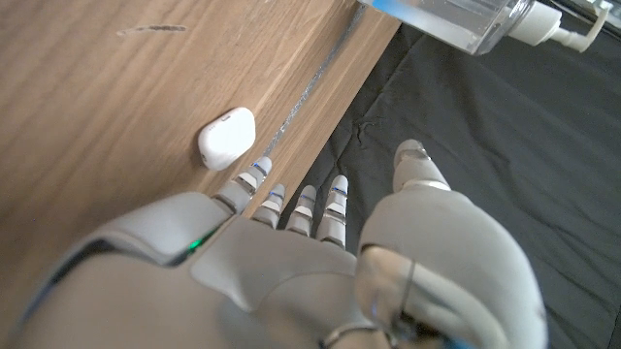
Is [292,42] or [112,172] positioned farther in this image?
[292,42]

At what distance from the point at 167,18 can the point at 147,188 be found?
11.5cm

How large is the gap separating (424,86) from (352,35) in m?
0.392

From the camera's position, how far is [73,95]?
0.109m

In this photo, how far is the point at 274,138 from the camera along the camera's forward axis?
1.037 feet

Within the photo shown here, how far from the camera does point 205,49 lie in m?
0.157

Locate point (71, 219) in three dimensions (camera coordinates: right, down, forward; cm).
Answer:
(-15.4, 2.2, 13.7)

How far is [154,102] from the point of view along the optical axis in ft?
0.475

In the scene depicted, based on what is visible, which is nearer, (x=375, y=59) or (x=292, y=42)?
(x=292, y=42)

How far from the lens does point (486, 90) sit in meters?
0.665

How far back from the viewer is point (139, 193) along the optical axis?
16.9cm

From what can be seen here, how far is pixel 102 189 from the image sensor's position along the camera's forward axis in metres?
0.144

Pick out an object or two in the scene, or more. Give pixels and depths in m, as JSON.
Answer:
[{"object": "case", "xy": [225, 137], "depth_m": 0.197}]

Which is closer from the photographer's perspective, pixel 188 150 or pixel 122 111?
pixel 122 111

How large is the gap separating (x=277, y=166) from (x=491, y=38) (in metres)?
0.327

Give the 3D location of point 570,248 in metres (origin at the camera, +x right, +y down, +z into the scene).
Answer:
(0.667, 0.161, 0.563)

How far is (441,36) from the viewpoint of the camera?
0.270 meters

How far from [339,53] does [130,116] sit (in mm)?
323
